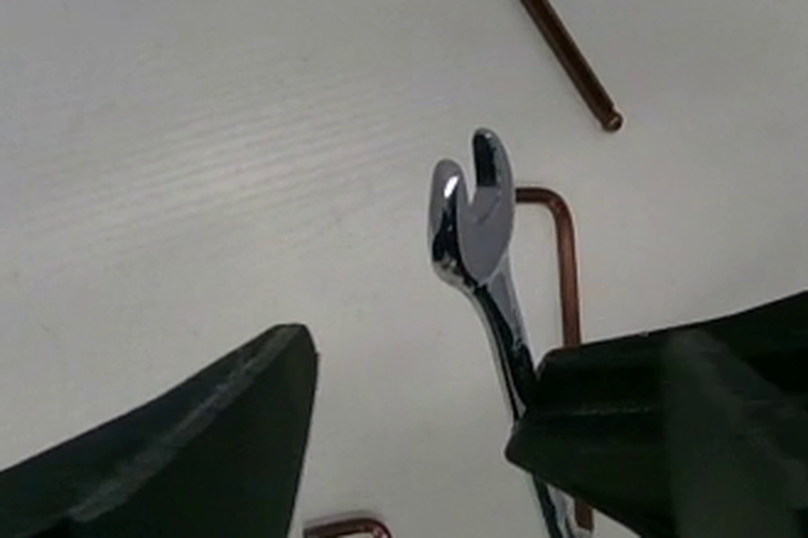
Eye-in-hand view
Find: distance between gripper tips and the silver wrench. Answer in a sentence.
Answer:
Measured from the fingertips, the silver wrench is 0.019 m away.
